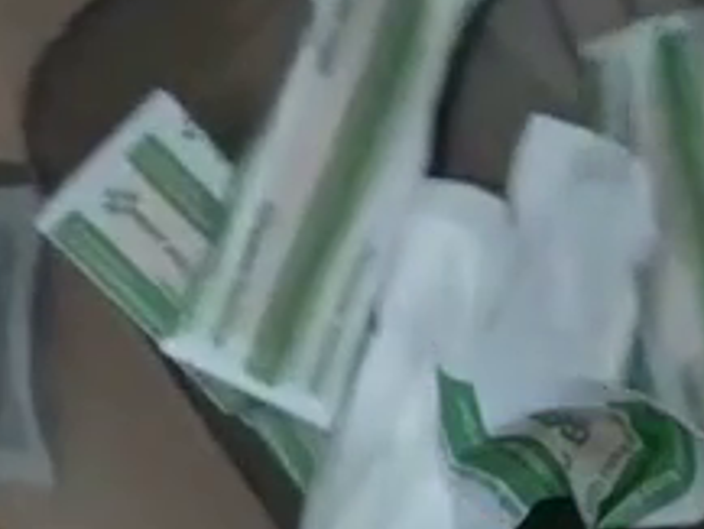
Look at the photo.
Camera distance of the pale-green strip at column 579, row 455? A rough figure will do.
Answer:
16 centimetres.
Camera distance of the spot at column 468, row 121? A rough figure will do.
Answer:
18 centimetres.
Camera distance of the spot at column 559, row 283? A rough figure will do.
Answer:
16 centimetres.
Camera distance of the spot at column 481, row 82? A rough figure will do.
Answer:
18 centimetres.
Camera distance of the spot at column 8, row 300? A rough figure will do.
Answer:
22 centimetres.
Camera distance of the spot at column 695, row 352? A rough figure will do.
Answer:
16 centimetres.
